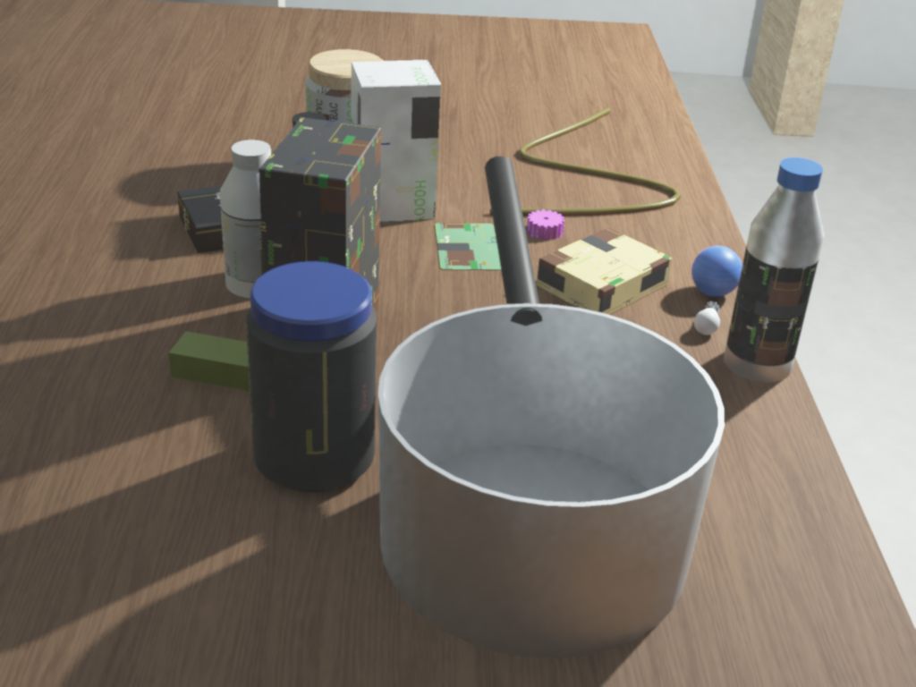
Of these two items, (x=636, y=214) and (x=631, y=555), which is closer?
(x=631, y=555)

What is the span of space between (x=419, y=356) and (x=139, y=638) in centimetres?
23.5

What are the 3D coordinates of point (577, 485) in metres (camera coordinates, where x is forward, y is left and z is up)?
(0.806, -0.080, -0.095)

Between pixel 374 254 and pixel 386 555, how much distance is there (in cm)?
29.8

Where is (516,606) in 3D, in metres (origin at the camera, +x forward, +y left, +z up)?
(0.661, -0.032, -0.144)

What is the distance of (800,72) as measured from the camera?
11.286 feet

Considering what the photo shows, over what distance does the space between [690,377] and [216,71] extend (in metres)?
0.87

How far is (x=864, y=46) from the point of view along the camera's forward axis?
3865mm

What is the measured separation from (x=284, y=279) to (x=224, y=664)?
0.776 feet

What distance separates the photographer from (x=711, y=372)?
36.82 inches

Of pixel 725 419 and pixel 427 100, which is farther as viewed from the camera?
pixel 427 100

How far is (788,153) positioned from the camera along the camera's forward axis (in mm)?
3441

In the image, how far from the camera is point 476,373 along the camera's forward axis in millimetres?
799

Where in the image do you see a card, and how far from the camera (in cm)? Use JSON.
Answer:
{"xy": [467, 247], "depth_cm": 108.4}

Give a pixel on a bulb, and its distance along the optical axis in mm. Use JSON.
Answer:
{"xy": [708, 319], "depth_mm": 968}

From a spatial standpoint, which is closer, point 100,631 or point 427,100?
point 100,631

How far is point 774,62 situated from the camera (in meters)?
3.56

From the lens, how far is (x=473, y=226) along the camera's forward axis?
3.669 feet

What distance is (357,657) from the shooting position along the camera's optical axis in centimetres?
67.6
